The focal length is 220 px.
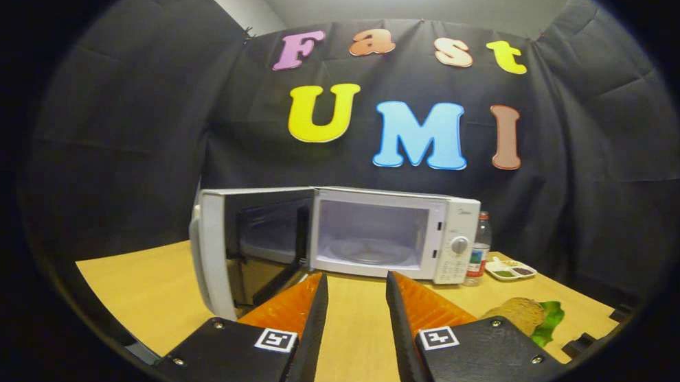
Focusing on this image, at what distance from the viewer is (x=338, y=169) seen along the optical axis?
0.870 meters

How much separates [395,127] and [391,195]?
1.450 feet

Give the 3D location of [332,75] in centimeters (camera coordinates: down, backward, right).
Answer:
(-61.0, -90.8, -4.6)

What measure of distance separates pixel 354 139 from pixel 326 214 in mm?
432

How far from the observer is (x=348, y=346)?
270mm

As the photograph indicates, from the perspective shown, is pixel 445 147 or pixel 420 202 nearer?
pixel 420 202

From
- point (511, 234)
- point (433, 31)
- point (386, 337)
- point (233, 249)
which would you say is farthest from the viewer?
point (433, 31)

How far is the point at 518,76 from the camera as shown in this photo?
67.0cm

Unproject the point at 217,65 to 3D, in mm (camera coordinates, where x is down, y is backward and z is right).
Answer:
(-786, -922, -701)

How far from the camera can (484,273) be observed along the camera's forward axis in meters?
0.495

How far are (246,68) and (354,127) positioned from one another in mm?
787

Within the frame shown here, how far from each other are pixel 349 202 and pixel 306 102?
633 millimetres

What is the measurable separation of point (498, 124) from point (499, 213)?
1.342 ft

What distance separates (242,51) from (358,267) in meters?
1.477

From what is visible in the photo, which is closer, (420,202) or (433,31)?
(420,202)

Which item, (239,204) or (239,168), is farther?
(239,168)

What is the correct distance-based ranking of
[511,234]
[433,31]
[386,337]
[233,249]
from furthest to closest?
[433,31], [511,234], [386,337], [233,249]

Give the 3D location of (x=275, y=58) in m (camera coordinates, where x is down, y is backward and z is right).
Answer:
(-0.825, -0.996, -0.370)

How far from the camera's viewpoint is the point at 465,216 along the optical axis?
434mm

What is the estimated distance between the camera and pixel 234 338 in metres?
0.060

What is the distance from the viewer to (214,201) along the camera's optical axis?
0.661ft

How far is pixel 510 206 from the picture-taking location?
690 millimetres

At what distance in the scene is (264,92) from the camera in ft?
3.197
